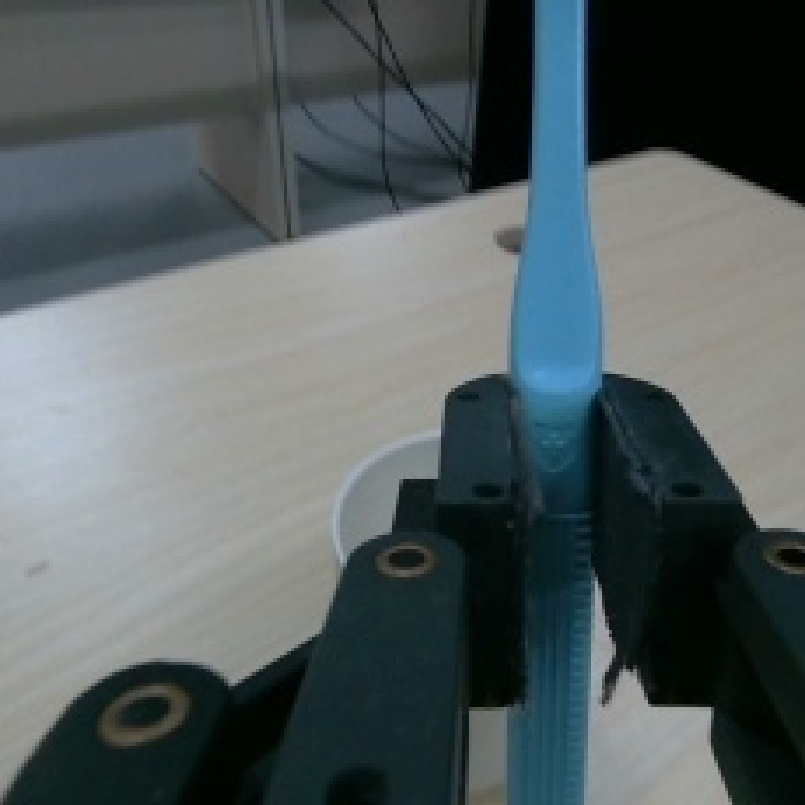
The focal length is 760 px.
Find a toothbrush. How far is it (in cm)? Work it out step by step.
Location: (558, 292)
Endpoints: (512, 384), (599, 385)
Span in pixels = √((599 - 512)² + (385 - 384)²) = 87 px
Actual span ≈ 1.0 cm
Distance = focal length × actual span / span in pixels = 760 × 1.0 / 87 = 8.7 cm
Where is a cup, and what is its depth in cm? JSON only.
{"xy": [404, 460], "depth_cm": 23.8}
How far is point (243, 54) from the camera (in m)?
1.36
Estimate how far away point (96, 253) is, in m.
1.47
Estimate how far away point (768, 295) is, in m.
0.51
